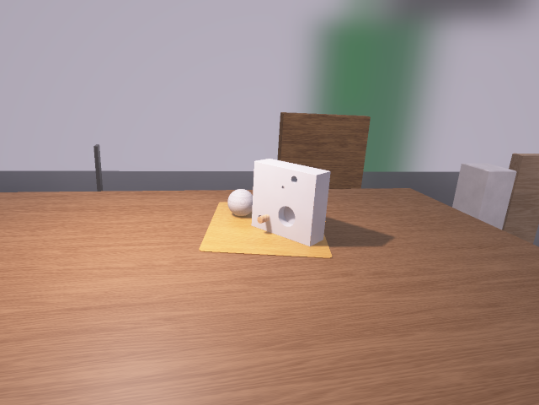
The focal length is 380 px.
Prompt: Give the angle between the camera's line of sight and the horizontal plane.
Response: ~17°

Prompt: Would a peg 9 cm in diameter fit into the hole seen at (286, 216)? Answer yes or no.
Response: no

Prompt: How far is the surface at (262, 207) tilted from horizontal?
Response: ~90°

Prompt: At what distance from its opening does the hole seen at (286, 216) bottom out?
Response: ~2 cm

